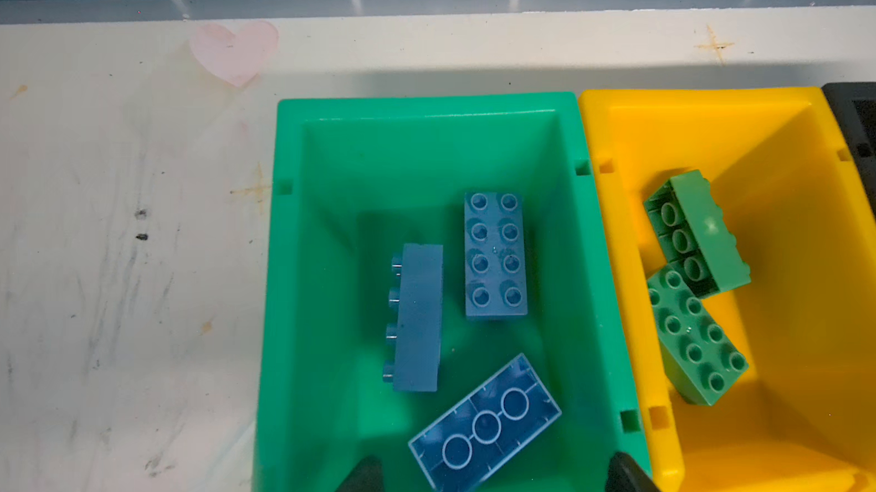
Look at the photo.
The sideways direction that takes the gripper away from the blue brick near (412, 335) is right.
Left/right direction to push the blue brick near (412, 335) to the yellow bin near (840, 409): right.
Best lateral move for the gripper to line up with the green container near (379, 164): left.
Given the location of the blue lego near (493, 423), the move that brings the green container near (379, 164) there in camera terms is 5.3 centimetres to the right, 11.1 centimetres down and 0.1 centimetres back.
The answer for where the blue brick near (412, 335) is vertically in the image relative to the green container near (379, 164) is down.
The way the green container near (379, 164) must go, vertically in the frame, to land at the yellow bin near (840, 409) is down.
